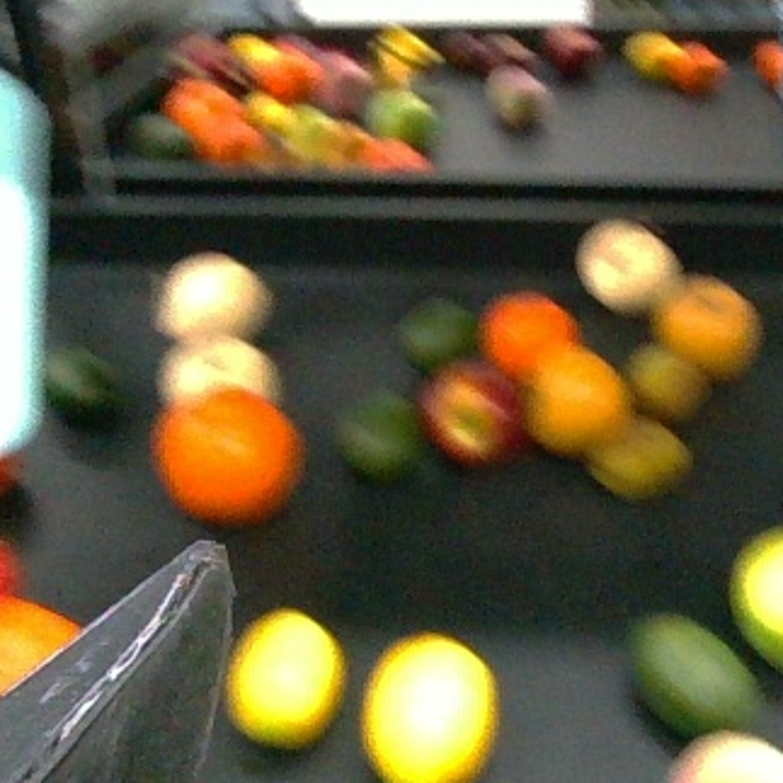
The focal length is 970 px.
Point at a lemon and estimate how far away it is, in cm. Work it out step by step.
Location: (430, 696)
Edges: (364, 719), (495, 719)
Size in pixels = 495 - 364 = 131 px
True size ~ 7.3 cm
Distance = focal length * true size / size in pixels = 970 * 7.3 / 131 = 54.1 cm
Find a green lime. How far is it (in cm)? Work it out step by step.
Location: (435, 333)
Edges: (403, 348), (473, 315)
Size in pixels = sqrt((473 - 403)**2 + (348 - 315)**2) = 77 px
True size ~ 7.3 cm
Distance = focal length * true size / size in pixels = 970 * 7.3 / 77 = 92.0 cm
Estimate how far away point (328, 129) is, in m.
1.231
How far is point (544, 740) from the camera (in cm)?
56.4
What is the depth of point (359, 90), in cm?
139.1
